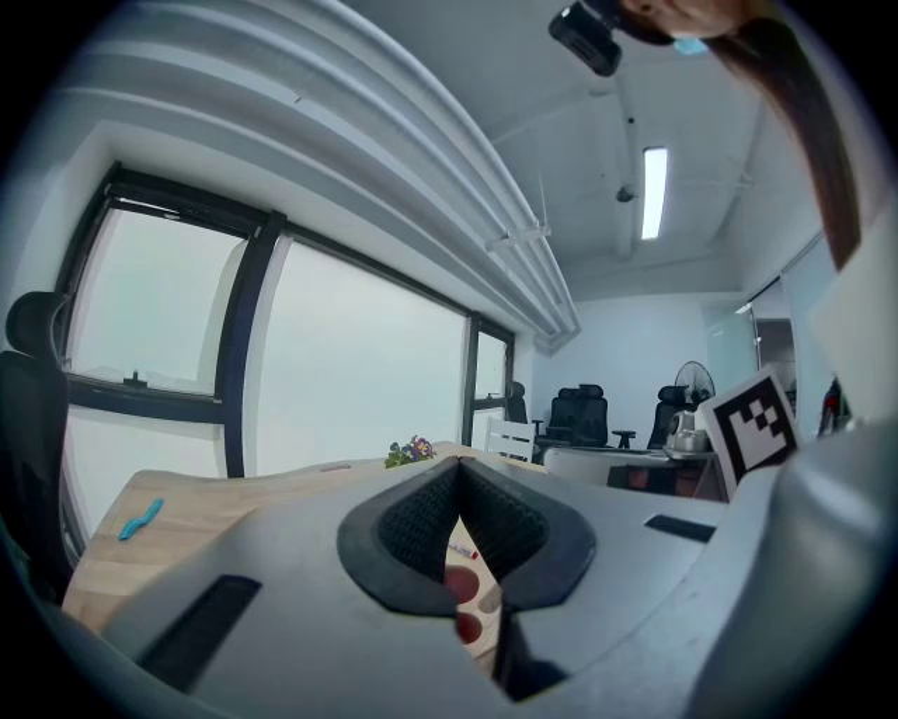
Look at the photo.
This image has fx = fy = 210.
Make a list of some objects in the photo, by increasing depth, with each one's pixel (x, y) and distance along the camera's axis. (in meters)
1. potted plant: [418, 448], 0.693 m
2. white chair: [511, 438], 1.421 m
3. black office chair: [515, 407], 1.757 m
4. black office chair: [591, 430], 2.081 m
5. black office chair: [566, 413], 2.486 m

